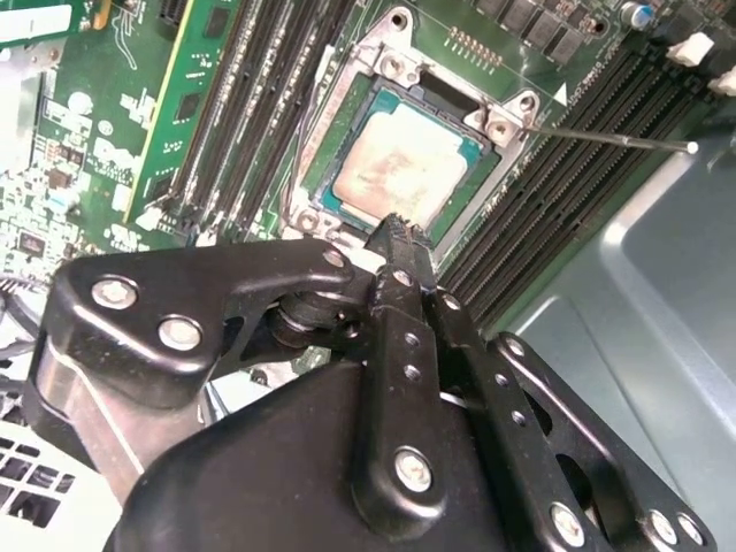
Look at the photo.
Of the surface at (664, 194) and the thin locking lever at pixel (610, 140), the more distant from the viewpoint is the surface at (664, 194).
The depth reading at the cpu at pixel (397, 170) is 7.0 inches.
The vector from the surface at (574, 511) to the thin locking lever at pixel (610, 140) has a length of 4.0 inches.
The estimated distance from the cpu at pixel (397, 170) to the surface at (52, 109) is 5.4 inches.
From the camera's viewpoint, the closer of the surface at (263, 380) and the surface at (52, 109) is the surface at (52, 109).
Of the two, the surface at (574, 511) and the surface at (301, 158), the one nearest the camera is the surface at (574, 511).
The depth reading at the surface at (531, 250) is 8.0 inches.
